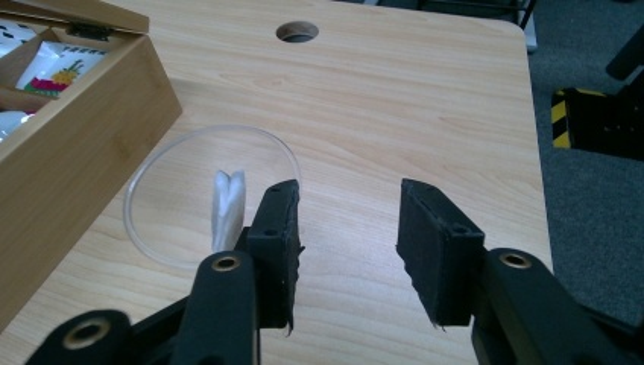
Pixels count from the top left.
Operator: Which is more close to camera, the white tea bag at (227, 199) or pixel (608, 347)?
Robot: For the white tea bag at (227, 199) versus pixel (608, 347), closer to the camera is pixel (608, 347).
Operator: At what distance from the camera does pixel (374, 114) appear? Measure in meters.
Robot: From the lens, pixel (374, 114) is about 0.294 m away.
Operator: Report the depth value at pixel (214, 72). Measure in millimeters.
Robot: Pixel (214, 72) appears at a camera distance of 336 mm.
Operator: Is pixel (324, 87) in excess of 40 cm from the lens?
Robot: Nope.
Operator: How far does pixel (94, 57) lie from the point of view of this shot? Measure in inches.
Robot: The camera is separated from pixel (94, 57) by 9.1 in.
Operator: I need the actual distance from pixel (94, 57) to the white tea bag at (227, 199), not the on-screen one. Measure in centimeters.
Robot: The real-world distance between pixel (94, 57) and the white tea bag at (227, 199) is approximately 17.9 cm.
